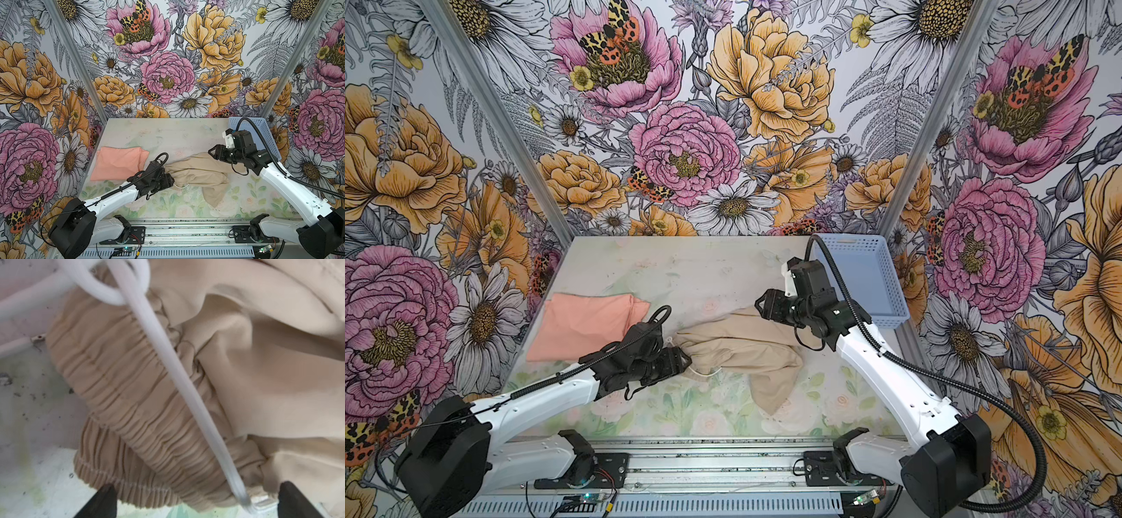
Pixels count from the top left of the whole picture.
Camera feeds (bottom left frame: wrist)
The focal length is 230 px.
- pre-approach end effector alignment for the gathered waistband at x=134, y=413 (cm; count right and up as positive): [-2.1, 3.8]
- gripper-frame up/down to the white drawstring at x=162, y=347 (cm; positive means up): 6.3
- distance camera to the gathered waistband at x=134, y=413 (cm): 8.0
